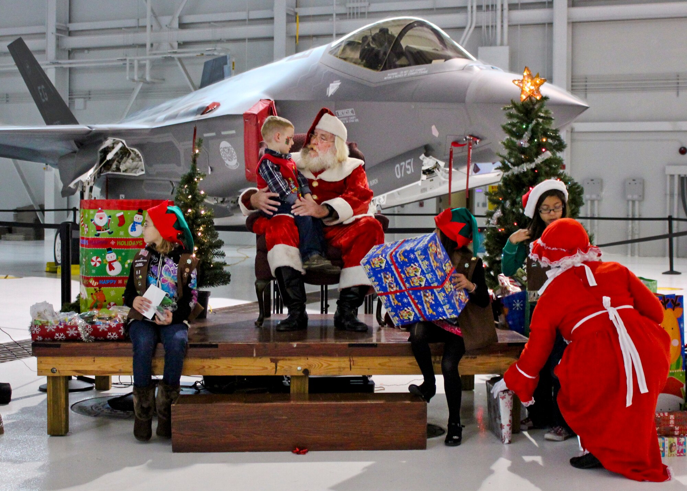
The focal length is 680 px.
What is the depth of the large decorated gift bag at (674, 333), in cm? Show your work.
Edge pixels: (669, 294), (671, 369)
True span ≈ 38.3 cm
Span in the image = √((671 − 669)² + (369 − 294)²) = 75 px
Distance from the camera = focal length × true span ÷ span in the image = 680 × 38.3 ÷ 75 = 347.3 cm
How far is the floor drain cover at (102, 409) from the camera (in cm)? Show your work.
Edge pixels: (70, 407), (133, 412)
True span ≈ 35.7 cm
Span in the image = √((133 − 70)² + (412 − 407)²) = 63 px
Distance from the camera = focal length × true span ÷ span in the image = 680 × 35.7 ÷ 63 = 385.3 cm
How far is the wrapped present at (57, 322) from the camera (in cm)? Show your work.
Edge pixels: (30, 323), (85, 323)
True span ≈ 27.1 cm
Span in the image = 85 − 30 = 55 px
Distance from the camera = focal length × true span ÷ span in the image = 680 × 27.1 ÷ 55 = 335.1 cm
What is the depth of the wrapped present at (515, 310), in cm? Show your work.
Edge pixels: (521, 290), (521, 334)
True span ≈ 26.1 cm
Span in the image = 334 − 290 = 44 px
Distance from the camera = focal length × true span ÷ span in the image = 680 × 26.1 ÷ 44 = 403.4 cm
